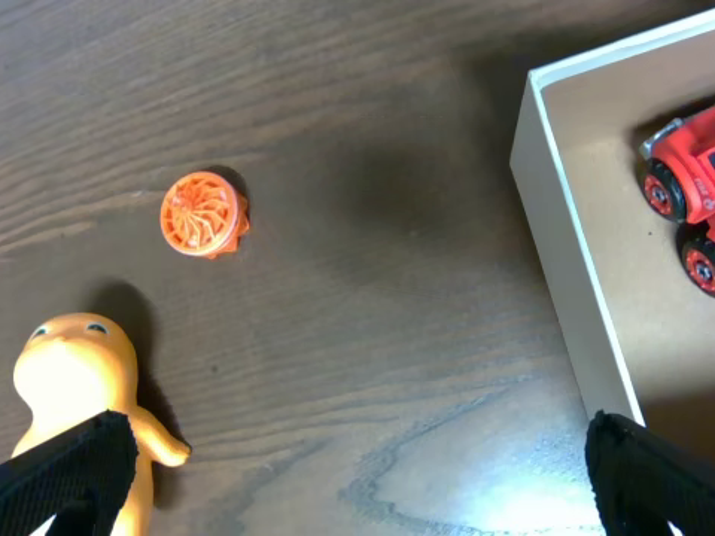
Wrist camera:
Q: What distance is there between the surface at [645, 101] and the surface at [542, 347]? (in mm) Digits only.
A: 129
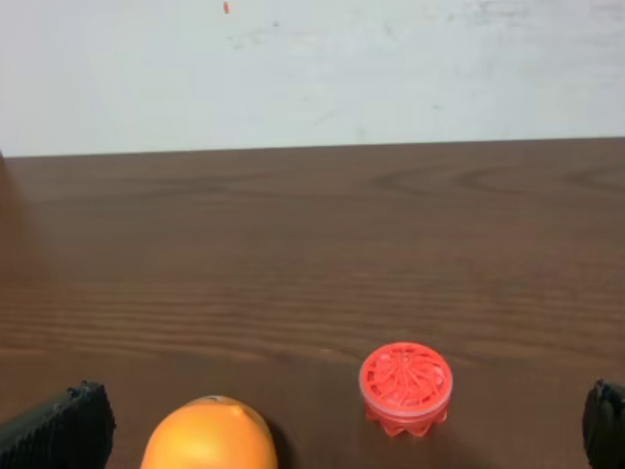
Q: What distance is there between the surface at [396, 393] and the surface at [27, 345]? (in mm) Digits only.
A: 271
